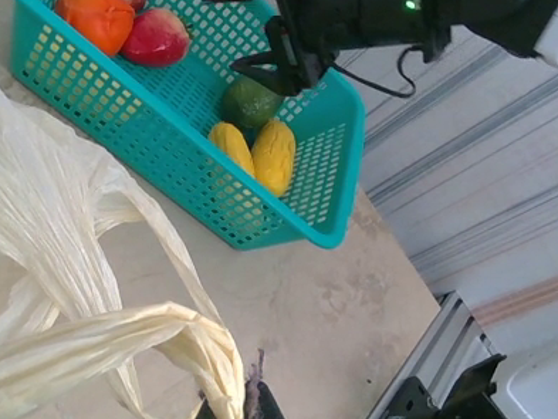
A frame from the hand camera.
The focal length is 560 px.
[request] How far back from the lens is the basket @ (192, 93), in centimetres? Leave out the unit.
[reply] 62.1
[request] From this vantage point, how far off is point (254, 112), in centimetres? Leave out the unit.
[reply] 60.5
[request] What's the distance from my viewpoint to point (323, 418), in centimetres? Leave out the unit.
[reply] 53.0
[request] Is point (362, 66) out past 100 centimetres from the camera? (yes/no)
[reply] no
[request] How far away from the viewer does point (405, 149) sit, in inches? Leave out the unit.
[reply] 31.4
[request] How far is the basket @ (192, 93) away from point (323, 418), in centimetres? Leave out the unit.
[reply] 37.0
